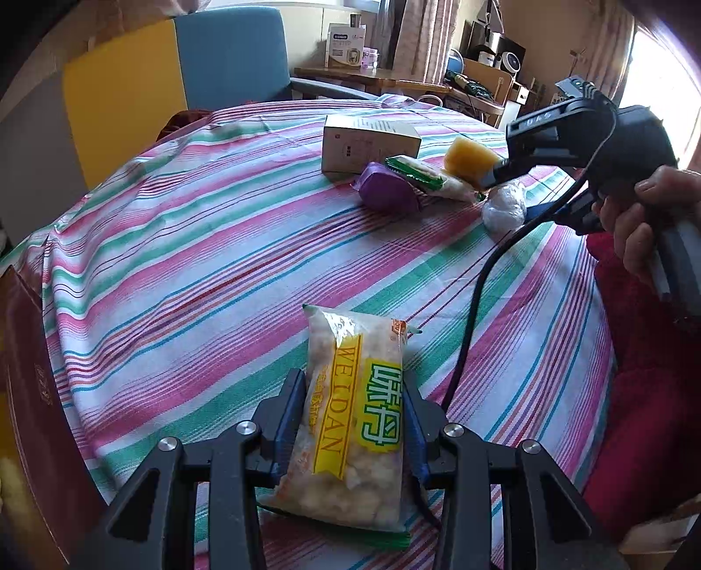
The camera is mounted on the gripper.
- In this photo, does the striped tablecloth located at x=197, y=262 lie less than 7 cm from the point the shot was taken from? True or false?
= false
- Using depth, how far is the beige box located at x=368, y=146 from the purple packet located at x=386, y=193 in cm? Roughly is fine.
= 8
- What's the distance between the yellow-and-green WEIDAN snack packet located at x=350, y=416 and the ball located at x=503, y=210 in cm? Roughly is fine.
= 21
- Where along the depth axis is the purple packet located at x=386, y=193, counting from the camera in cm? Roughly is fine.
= 19
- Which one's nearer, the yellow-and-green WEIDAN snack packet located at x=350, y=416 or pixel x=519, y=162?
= yellow-and-green WEIDAN snack packet located at x=350, y=416
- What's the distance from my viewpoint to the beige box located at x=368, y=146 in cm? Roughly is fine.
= 23
